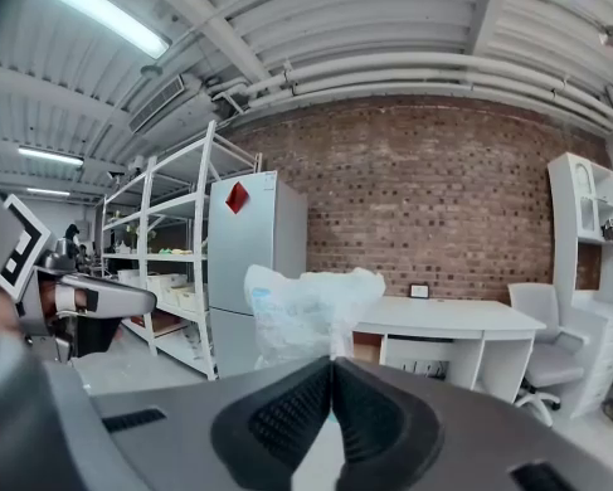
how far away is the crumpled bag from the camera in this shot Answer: about 12 cm
